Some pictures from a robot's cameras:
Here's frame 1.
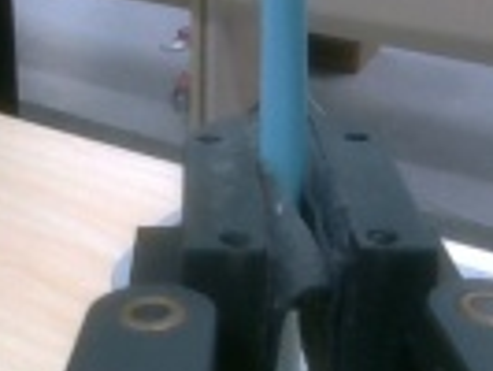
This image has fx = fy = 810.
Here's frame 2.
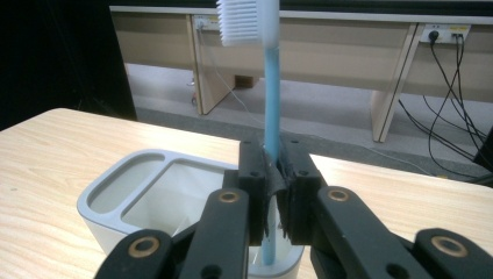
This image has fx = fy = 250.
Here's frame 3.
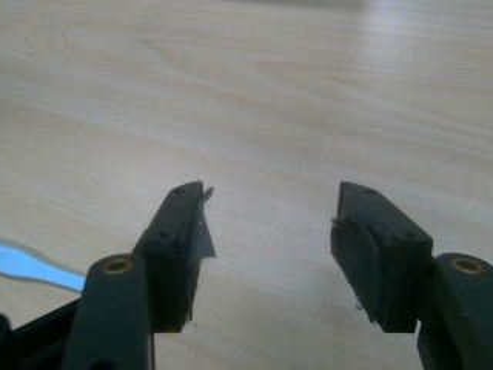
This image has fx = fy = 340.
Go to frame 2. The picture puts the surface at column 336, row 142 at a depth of 1.51m.
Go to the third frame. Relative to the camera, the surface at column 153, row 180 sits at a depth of 0.17m.
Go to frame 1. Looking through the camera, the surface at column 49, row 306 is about 0.44m away.
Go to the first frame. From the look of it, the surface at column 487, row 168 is 1.88m from the camera.
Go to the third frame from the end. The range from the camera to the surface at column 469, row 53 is 1.56m.
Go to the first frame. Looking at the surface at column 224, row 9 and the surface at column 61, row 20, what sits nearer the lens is the surface at column 224, row 9.
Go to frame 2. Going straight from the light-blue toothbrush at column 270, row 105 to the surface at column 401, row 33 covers 1.35m.
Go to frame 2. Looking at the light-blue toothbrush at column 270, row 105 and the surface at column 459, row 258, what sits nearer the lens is the surface at column 459, row 258.
